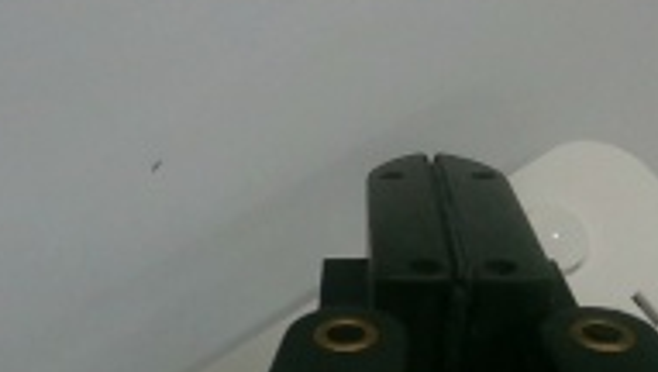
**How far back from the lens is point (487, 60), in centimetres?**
The camera is 21.3 centimetres from point (487, 60).

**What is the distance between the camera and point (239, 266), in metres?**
Estimated at 0.176 metres.

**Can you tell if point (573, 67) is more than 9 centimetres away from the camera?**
Yep.

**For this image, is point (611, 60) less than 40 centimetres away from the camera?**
Yep.

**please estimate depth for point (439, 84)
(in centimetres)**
It's 20.7 centimetres away.

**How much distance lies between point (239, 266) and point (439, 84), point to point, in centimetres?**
roughly 7.6 centimetres

